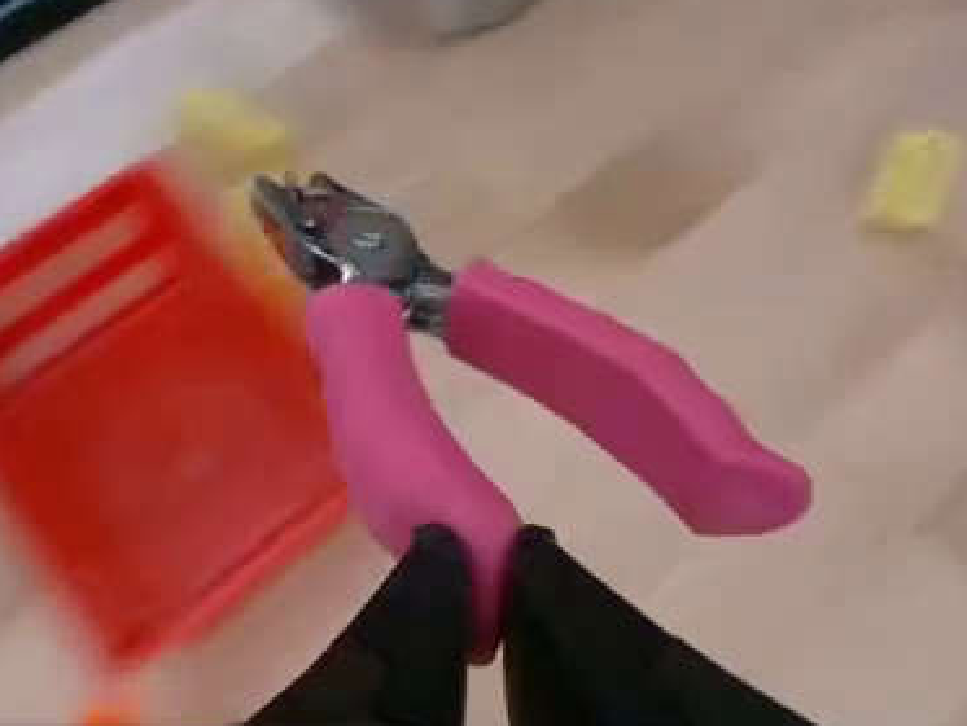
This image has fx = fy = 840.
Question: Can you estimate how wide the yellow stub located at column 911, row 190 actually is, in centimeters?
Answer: 3 centimeters.

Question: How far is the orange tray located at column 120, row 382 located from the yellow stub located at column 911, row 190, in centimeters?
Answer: 34 centimeters.

